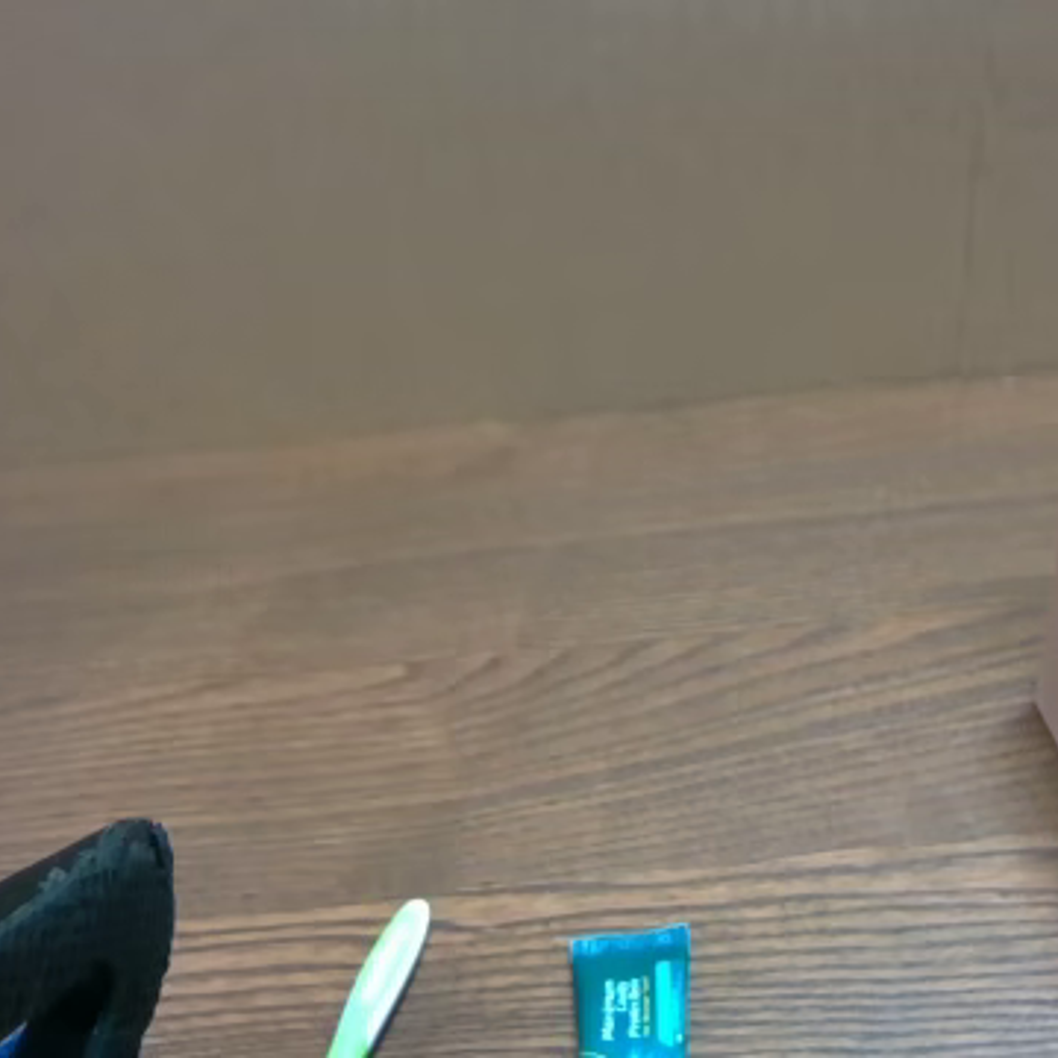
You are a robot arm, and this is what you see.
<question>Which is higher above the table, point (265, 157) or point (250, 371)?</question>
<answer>Of point (265, 157) and point (250, 371), point (265, 157) is higher.</answer>
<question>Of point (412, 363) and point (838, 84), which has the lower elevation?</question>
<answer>Of point (412, 363) and point (838, 84), point (412, 363) is lower.</answer>
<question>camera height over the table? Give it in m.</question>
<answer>The camera is 0.243 metres above the table.</answer>
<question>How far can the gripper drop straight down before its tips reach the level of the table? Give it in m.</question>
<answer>To bring its tips level with the table, the hand must descend 0.166 metres.</answer>
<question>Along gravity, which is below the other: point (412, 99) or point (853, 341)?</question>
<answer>Of point (412, 99) and point (853, 341), point (853, 341) is lower.</answer>
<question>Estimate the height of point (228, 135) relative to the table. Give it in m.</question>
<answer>Point (228, 135) is 0.185 metres above the table.</answer>
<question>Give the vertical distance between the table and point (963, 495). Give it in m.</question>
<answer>Point (963, 495) is 0.000 metres above the table.</answer>
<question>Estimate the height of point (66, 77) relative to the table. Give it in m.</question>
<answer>Measured up from the table, point (66, 77) is at 0.222 metres.</answer>
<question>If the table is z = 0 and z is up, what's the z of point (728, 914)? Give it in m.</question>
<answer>Point (728, 914) is 0.000 metres above the table.</answer>
